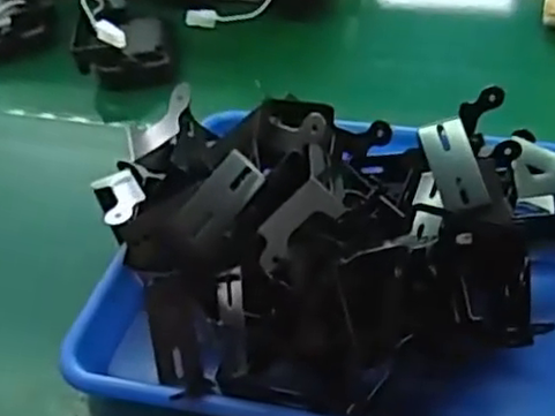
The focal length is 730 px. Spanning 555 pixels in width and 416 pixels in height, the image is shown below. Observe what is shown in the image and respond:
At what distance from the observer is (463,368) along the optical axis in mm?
434

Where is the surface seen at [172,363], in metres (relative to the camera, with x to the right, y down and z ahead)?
(-0.059, 0.092, 0.433)

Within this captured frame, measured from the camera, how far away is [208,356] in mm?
436

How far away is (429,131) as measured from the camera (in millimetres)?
416

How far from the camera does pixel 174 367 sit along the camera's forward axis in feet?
1.422

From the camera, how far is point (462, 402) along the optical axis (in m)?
0.422

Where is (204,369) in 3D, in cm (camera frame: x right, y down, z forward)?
(-4.1, 9.6, 43.5)

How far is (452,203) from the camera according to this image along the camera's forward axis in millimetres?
396

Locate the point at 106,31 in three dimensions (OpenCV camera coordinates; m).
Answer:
(-0.123, -0.129, 0.585)

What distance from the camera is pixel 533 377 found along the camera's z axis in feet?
1.357

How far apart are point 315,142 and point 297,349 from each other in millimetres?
114

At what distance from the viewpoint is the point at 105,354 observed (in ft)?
1.471

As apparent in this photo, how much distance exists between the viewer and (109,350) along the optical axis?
45.0cm
